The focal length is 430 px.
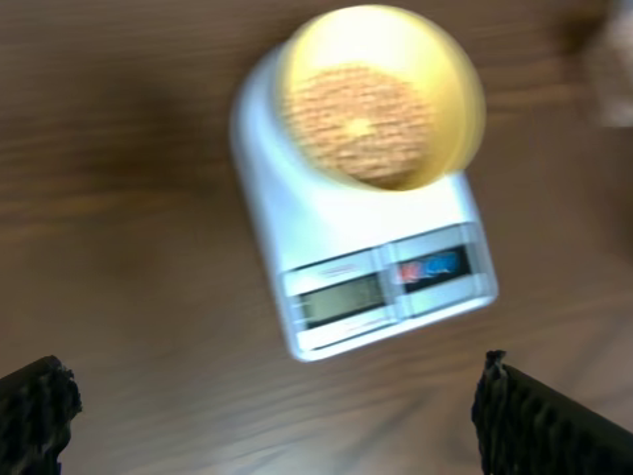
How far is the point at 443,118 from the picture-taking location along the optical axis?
0.289 metres

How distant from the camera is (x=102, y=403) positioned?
0.830ft

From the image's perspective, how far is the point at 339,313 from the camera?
0.287 metres

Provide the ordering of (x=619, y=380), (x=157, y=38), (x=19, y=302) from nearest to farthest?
1. (x=19, y=302)
2. (x=157, y=38)
3. (x=619, y=380)

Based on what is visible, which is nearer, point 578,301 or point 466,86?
point 466,86

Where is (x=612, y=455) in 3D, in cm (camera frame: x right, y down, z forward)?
(4.3, 3.2, 6.6)

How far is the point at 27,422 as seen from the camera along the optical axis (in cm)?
7.7

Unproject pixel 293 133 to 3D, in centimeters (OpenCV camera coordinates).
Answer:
(-1.3, -5.8, 24.0)

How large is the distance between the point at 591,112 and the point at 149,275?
405 millimetres

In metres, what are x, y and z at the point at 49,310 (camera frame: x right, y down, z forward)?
(-0.169, 0.046, 0.255)

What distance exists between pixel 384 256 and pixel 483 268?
0.258 feet

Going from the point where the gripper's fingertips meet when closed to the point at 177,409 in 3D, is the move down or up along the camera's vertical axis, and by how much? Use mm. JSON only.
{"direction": "down", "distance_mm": 75}

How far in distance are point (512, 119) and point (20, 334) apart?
408mm

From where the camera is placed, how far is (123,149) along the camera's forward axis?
0.946 feet

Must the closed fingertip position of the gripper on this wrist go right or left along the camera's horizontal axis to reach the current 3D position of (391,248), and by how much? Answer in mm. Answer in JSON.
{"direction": "right", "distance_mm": 60}

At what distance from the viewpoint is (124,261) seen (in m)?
0.274

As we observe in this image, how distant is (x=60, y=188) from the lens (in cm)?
27.2

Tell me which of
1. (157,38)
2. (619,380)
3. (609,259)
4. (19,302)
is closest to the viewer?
(19,302)

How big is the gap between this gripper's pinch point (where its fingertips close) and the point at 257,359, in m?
0.197

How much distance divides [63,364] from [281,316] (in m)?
0.141

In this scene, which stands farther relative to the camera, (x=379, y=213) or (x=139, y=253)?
(x=379, y=213)

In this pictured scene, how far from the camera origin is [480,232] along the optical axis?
1.145 ft

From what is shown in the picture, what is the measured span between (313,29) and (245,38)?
107 mm

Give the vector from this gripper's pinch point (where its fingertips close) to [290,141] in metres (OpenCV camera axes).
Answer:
(-0.007, -0.091, 0.160)

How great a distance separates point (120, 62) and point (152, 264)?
0.152 metres

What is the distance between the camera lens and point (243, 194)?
30.4 cm

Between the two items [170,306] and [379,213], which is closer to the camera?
[170,306]
